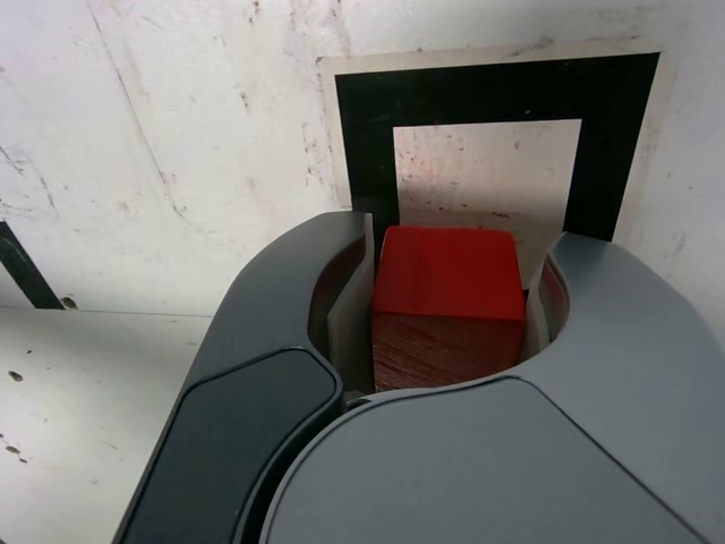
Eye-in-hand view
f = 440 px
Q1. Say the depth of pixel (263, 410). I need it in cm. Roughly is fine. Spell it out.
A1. seven centimetres

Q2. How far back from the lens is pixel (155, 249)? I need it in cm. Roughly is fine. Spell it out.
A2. twenty centimetres

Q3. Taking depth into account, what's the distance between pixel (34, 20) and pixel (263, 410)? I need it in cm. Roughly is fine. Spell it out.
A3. sixteen centimetres

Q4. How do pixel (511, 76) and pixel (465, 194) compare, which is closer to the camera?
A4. pixel (511, 76)

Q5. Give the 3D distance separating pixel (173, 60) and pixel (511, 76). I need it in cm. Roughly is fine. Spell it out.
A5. eleven centimetres

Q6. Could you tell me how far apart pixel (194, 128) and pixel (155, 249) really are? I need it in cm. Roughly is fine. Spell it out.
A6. seven centimetres

